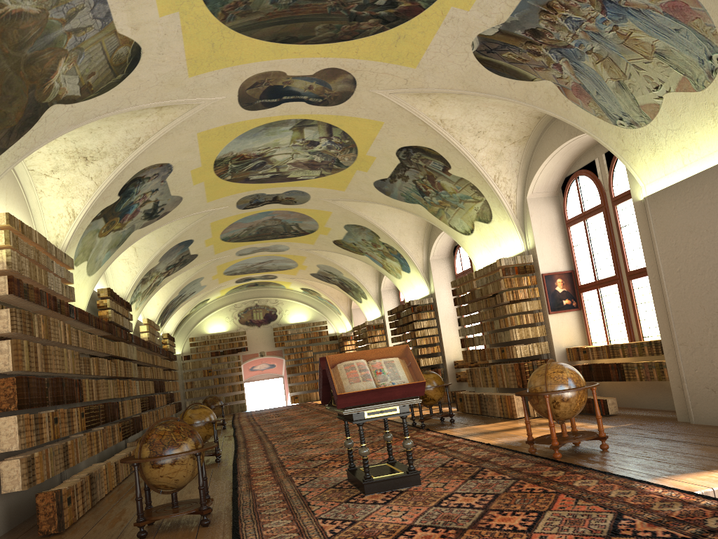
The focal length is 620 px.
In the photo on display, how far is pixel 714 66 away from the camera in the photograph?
8698 millimetres

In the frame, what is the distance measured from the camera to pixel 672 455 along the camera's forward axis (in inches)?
326

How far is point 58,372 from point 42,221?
3680mm

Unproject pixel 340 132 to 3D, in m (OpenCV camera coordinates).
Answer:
(-0.45, -3.63, 15.17)

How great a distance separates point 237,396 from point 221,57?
95.4ft

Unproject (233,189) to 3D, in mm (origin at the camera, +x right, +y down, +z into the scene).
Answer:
(-3689, -2733, 18325)

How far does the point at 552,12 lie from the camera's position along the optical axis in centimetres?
951

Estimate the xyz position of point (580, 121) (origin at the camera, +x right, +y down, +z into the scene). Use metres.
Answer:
(4.05, -2.95, 11.39)

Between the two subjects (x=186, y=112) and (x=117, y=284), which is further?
(x=117, y=284)

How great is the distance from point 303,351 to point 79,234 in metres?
25.6

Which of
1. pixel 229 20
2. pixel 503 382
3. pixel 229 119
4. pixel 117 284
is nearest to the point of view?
pixel 229 20

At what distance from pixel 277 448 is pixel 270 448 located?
0.21 metres

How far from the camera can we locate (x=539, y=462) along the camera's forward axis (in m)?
8.94

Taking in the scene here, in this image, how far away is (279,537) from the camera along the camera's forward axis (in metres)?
6.86

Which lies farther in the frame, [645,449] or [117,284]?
[117,284]

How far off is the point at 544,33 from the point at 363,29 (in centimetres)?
301

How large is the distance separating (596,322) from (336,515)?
9.43 m

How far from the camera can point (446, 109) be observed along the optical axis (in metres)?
13.6

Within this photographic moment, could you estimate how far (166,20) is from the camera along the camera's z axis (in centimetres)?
913

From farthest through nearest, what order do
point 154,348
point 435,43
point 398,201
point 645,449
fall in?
1. point 154,348
2. point 398,201
3. point 435,43
4. point 645,449

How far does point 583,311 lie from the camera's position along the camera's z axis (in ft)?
49.3

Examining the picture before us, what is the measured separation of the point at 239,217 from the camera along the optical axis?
2174 centimetres

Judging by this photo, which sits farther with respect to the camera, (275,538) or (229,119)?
(229,119)
